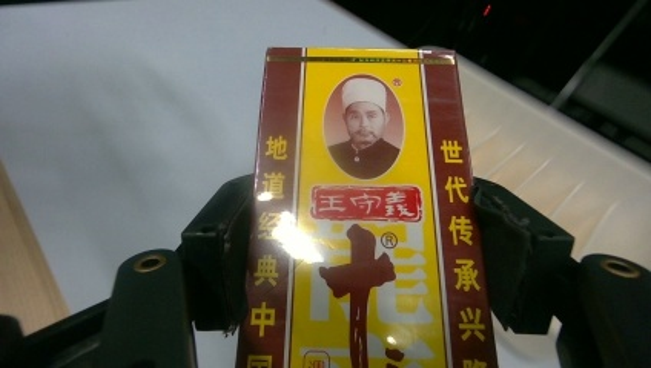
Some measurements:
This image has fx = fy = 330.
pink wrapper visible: No.
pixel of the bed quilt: No bed quilt in this image.
